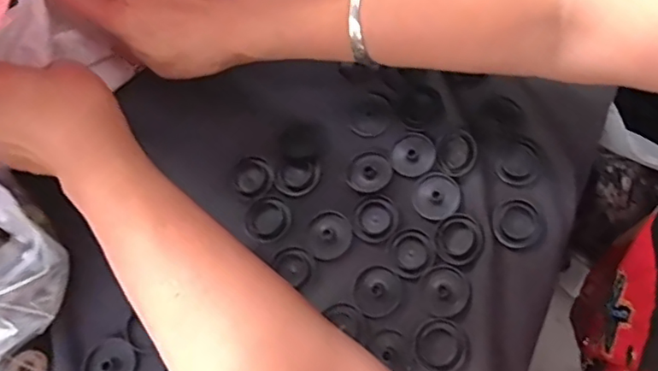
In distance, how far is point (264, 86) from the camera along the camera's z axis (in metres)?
0.44

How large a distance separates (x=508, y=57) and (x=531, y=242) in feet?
0.44

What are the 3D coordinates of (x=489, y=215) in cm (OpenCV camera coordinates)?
(11.3, 2.2, 37.5)

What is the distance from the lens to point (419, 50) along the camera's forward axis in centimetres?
33.1

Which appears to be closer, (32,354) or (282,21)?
(282,21)

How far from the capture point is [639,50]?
0.25m

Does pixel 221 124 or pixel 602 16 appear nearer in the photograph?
pixel 602 16

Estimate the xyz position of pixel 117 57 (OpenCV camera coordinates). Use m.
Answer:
(-0.162, -0.102, 0.458)

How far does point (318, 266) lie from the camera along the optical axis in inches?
15.65

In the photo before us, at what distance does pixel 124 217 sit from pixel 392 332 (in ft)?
0.59

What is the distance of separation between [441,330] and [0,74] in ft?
1.04

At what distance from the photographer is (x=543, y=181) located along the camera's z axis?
1.238 ft

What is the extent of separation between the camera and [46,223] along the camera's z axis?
1.344ft

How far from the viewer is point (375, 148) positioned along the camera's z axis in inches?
16.15

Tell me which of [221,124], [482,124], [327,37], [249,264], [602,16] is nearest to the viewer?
[602,16]

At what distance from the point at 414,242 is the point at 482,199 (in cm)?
5.7

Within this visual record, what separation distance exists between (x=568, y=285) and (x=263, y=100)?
0.59 meters

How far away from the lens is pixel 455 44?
1.047ft

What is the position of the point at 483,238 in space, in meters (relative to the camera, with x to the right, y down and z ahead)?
(0.108, 0.037, 0.373)

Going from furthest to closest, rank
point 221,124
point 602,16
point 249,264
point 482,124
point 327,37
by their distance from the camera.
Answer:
point 221,124 > point 482,124 > point 327,37 > point 249,264 > point 602,16

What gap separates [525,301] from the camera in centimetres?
36.4

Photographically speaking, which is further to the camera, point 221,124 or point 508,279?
point 221,124

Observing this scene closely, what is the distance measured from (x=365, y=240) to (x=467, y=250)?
72 mm
